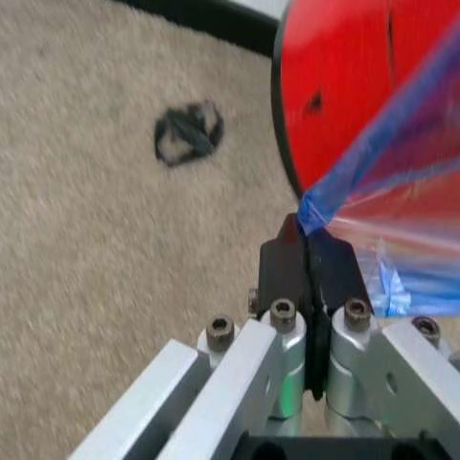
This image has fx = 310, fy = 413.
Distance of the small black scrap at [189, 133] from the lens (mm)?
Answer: 406 mm.
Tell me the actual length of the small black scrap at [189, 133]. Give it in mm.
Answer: 94 mm.
